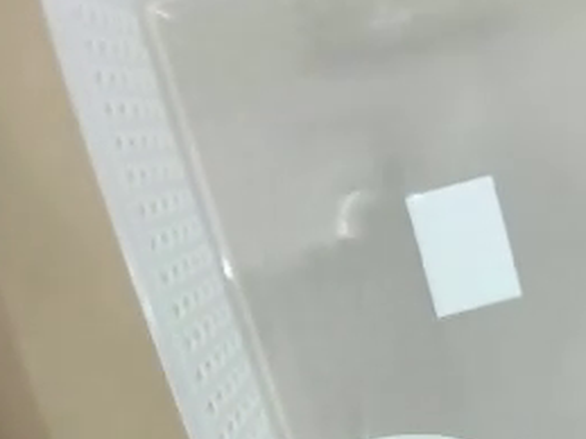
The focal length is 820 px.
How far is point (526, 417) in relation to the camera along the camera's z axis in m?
0.329

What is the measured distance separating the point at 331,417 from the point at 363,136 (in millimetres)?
117

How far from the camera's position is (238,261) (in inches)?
13.17

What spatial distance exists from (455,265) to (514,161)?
48 mm

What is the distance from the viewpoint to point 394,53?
321 mm

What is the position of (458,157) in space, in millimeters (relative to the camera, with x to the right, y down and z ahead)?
(65, -25, 322)

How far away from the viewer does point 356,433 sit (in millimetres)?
337

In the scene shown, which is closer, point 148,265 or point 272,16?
point 148,265

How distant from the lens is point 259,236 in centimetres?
33.3

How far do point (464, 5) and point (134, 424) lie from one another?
225 mm

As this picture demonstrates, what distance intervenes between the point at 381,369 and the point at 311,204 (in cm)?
7.4

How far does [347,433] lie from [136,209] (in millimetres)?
138

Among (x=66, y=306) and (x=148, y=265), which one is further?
(x=66, y=306)

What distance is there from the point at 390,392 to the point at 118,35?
0.180 metres

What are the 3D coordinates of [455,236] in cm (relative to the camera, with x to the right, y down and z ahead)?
(6.5, 0.6, 32.4)

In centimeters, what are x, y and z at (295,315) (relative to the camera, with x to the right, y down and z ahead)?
(0.1, 3.9, 33.4)

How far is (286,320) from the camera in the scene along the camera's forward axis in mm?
335

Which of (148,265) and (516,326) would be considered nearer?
(148,265)

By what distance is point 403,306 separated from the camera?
0.330m

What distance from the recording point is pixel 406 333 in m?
0.330

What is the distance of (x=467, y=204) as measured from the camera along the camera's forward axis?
1.060ft
